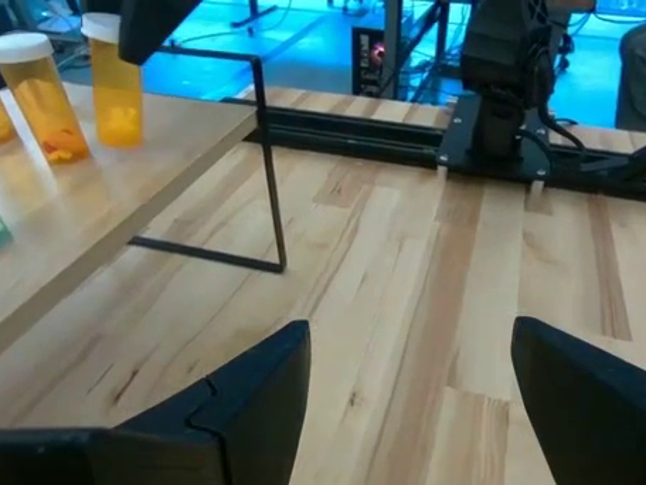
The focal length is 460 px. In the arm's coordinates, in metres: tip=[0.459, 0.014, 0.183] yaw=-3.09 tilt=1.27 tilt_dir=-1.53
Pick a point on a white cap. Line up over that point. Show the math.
White cap: at (21, 47)
Spot straight below the gripper: below the image
Error right in the image ≈ -0.176 m
Error up in the image ≈ 0.154 m
Image right, in the arm's axes = (cos(yaw), sin(yaw)) = (cos(-3.09), sin(-3.09)) = (-0.999, -0.052)
Image up, in the arm's axes = (-sin(yaw), cos(yaw)) = (0.052, -0.999)
Move = error right × image right + error up × image up = -0.176 × (-0.999, -0.052) + 0.154 × (0.052, -0.999) = (0.184, -0.145) m
Goal = tip + move = (0.459, 0.014) + (0.184, -0.145) = (0.643, -0.131) m
Distance to move = √(0.184² + (-0.145)²) = 0.234 m
Already lined up (within 0.02 m)? 0.234 ≥ 0.02, so no
